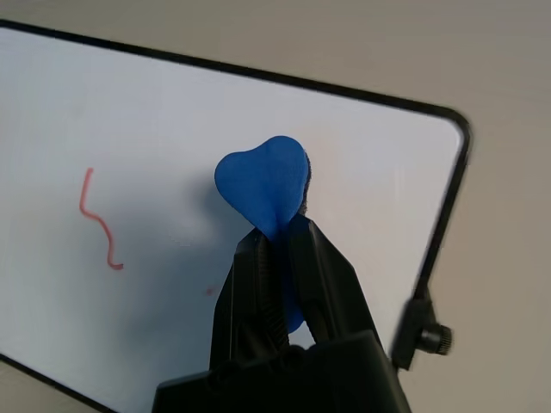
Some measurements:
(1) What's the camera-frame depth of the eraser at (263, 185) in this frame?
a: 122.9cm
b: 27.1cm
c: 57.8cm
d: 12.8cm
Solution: d
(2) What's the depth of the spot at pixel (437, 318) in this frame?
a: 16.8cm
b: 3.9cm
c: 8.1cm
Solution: a
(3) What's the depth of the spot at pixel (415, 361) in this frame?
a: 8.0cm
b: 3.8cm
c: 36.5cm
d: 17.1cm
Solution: d
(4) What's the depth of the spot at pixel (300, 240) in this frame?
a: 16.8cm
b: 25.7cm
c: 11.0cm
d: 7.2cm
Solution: c
